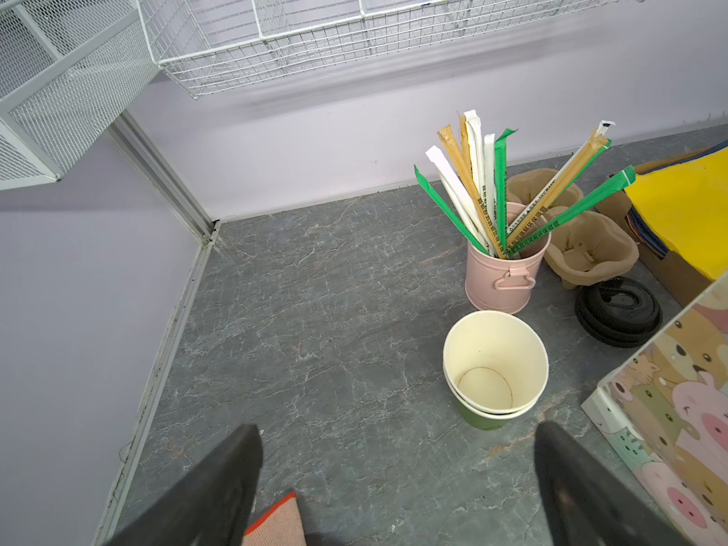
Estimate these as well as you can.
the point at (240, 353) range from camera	19.0 in
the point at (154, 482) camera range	15.8 in
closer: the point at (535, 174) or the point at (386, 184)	the point at (535, 174)
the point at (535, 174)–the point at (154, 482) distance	26.4 in
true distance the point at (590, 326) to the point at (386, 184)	17.5 in
